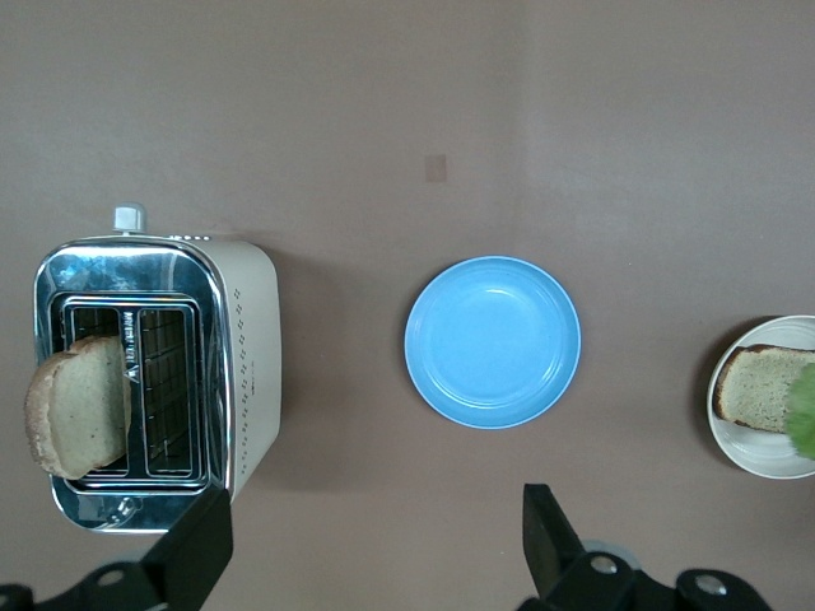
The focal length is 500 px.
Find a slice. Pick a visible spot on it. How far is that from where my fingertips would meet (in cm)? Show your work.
Where the fingertips would meet: pixel (380, 497), depth ~ 16.4 cm
Slice: pixel (78, 400), depth ~ 36.9 cm
Forward = object depth - fingertip depth = 36.9 - 16.4 = 20.5 cm
Right of the fingertips ~ -24.1 cm
Down from the fingertips ~ 0.5 cm
Straight-line distance = sqrt(forward**2 + right**2 + down**2) = sqrt(20.5**2 + (-24.1)**2 + 0.5**2) = 31.6 cm
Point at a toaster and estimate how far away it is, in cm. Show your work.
Pixel: (191, 304)
Edge pixels: (157, 237), (157, 531)
Apparent size = 531 - 237 = 294 px
Physical size ~ 24.7 cm
Depth = focal length * physical size / apparent size = 500 * 24.7 / 294 = 42.0 cm
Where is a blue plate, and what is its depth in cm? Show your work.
Pixel: (493, 327)
Edge pixels: (405, 342), (580, 342)
Apparent size = 580 - 405 = 175 px
Physical size ~ 19.9 cm
Depth = focal length * physical size / apparent size = 500 * 19.9 / 175 = 56.9 cm
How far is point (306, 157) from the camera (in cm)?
54.5
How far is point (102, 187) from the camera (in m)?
0.546
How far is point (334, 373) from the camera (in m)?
0.579
